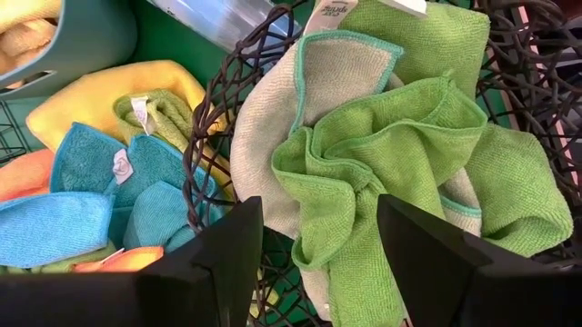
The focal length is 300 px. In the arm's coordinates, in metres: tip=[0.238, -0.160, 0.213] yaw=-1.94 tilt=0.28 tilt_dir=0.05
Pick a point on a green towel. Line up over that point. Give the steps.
Green towel: pixel (441, 40)
Spot straight below the gripper: (322, 173)
Gap right in the picture ≈ 0.077 m
Gap up in the picture ≈ 0.090 m
Picture right, in the arm's axes = (cos(yaw), sin(yaw)) = (cos(-1.94), sin(-1.94)) = (-0.361, -0.933)
Picture up, in the arm's axes = (-sin(yaw), cos(yaw)) = (0.933, -0.361)
Move = gap right * picture right + gap up * picture up = 0.077 * (-0.361, -0.933) + 0.090 * (0.933, -0.361) = (0.056, -0.104) m
New position = tip + move = (0.238, -0.160) + (0.056, -0.104) = (0.294, -0.264) m
Length of the move = sqrt(0.056^2 + (-0.104)^2) = 0.118 m
Lined up already (within 0.02 m)? 0.118 >= 0.02, so no
